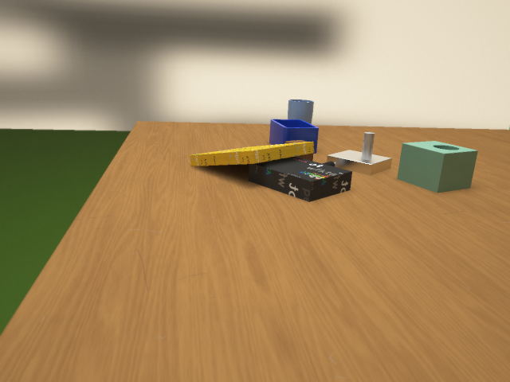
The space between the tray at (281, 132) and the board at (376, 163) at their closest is 5.4 cm.
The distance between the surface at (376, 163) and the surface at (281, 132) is 16.5 cm.
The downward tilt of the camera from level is 17 deg.
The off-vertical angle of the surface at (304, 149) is 13 deg.
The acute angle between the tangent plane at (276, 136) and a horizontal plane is 90 deg.
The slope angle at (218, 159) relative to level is 90 deg.
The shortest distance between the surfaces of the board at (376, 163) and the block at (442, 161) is 3.1 cm.
